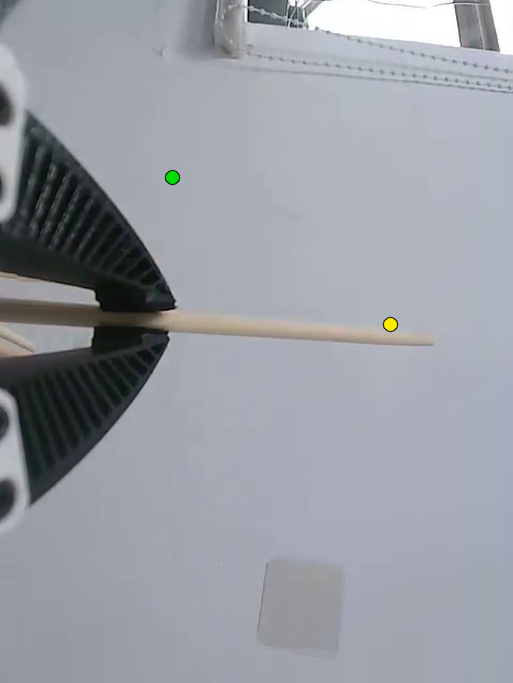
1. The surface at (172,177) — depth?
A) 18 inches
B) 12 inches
A
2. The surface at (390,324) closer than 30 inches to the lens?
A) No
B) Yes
B
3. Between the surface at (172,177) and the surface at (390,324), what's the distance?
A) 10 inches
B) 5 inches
A
